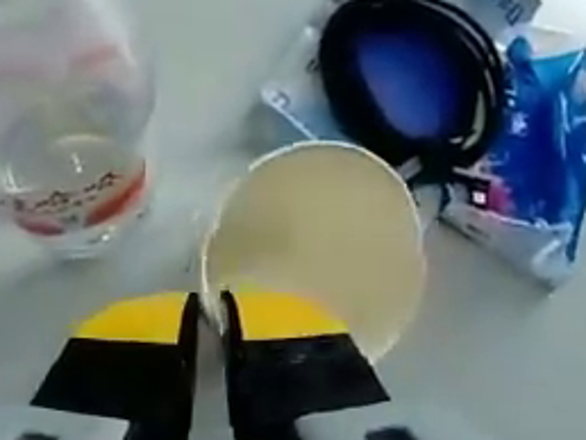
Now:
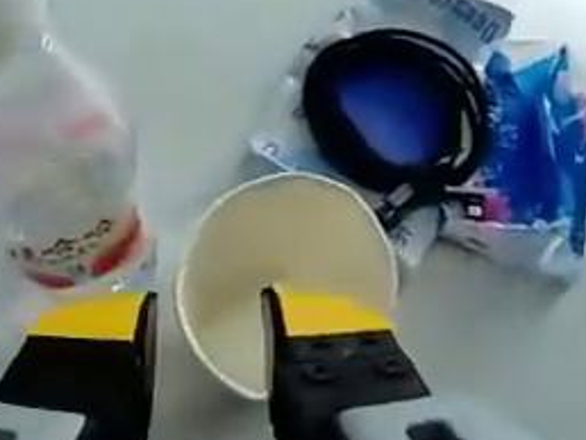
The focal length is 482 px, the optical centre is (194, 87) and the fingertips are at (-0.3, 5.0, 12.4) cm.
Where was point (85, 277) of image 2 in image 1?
[76, 226]
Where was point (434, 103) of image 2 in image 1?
[452, 78]
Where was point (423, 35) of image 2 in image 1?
[449, 5]
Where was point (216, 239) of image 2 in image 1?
[246, 205]
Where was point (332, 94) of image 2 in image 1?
[351, 51]
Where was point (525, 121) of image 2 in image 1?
[539, 112]
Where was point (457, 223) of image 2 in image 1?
[459, 207]
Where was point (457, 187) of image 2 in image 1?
[465, 169]
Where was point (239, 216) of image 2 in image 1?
[271, 184]
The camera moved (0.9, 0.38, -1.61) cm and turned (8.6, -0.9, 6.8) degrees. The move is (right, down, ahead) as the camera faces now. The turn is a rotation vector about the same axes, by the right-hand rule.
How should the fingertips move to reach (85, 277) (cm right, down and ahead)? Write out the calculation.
In image 1: (76, 226)
Lens distortion: too large to triangulate
Depth ≈ 14.5 cm
Right of the camera ≈ -3.6 cm
Down from the camera ≈ 6.2 cm
Offset = (right, down, depth) − fingertips = (-3.6, 6.2, 14.5) − (-0.3, 5.0, 12.4) = (-3.3, 1.2, 2.1) cm
If I closed now, would that point be between the fingertips? no
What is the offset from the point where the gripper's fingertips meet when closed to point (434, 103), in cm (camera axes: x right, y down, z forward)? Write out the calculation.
In image 1: (452, 78)
Lens distortion: too large to triangulate
Depth ≈ 25.4 cm
Right of the camera ≈ 13.9 cm
Down from the camera ≈ 0.9 cm
Offset = (right, down, depth) − fingertips = (13.9, 0.9, 25.4) − (-0.3, 5.0, 12.4) = (14.2, -4.1, 13.0) cm
If I closed now, would that point be between the fingertips? no
